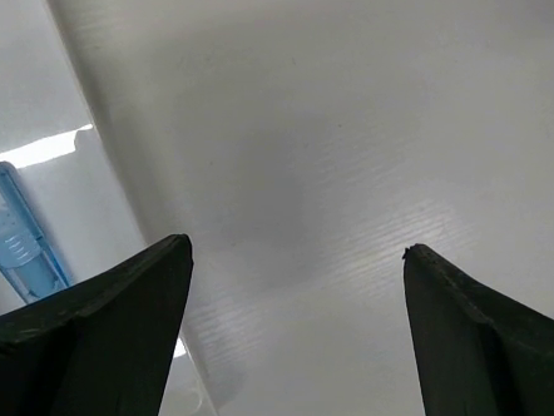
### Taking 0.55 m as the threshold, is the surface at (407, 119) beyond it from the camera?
nope

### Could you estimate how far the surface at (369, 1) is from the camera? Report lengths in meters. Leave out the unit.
0.279

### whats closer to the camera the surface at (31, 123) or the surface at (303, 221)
surface at (31, 123)

